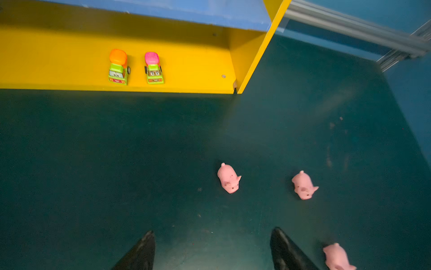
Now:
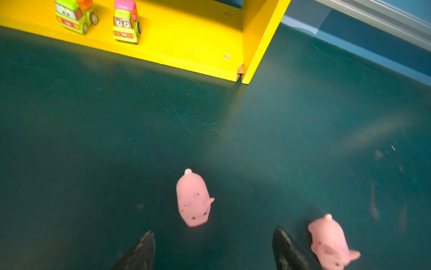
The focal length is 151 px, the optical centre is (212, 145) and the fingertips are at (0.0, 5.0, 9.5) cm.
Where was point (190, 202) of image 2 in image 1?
[229, 180]
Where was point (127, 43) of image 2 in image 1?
[157, 84]
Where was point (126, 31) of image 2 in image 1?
[157, 77]
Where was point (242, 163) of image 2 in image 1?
[248, 151]
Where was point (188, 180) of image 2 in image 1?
[225, 169]
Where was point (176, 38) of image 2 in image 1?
[186, 69]
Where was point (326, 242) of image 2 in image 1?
[301, 185]
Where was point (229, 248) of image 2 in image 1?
[252, 200]
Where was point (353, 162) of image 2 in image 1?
[315, 134]
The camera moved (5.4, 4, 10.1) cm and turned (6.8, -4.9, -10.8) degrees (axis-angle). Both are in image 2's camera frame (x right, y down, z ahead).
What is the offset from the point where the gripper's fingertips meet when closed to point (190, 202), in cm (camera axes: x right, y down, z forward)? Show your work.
Match in image 1: (229, 180)
Lens distortion: small
With the camera's turn undone = (229, 180) rotated by (-6.8, 4.9, 10.8) degrees = (234, 204)
Shift in x = 234 - 190 = 44 px
Pixels from centre = 234 - 212 = 22 px
Depth = (focal length · move right - pixels from centre · move ahead) / shift = (151 · 5.4 - 22 · 10.1) / 44 = (815.4 - 222.2) / 44 = 593.2 / 44 = 13.5 cm
Right of the camera ≈ -1.9 cm
Down from the camera ≈ 4.7 cm
From the fingertips = (right, down, depth) - fingertips = (-1.9, 4.7, 13.5) - (0.0, 5.0, 9.5) = (-1.9, -0.3, 4.0) cm
Between the fingers? no
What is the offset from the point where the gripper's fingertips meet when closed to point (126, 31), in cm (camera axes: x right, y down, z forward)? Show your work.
Match in image 1: (157, 77)
Lens distortion: small
With the camera's turn undone = (157, 77) rotated by (-6.8, 4.9, 10.8) degrees = (184, 92)
Shift in y = 92 - 31 = 61 px
Pixels from centre = 92 - 145 = -53 px
Depth = (focal length · move down - pixels from centre · move ahead) / shift = (151 · 4 - (-53) · 10.1) / 61 = (604 - (-535.3)) / 61 = 1139.3 / 61 = 18.7 cm
Right of the camera ≈ -10.6 cm
Down from the camera ≈ -13.3 cm
From the fingertips = (right, down, depth) - fingertips = (-10.6, -13.3, 18.7) - (0.0, 5.0, 9.5) = (-10.6, -18.3, 9.2) cm
Between the fingers? no
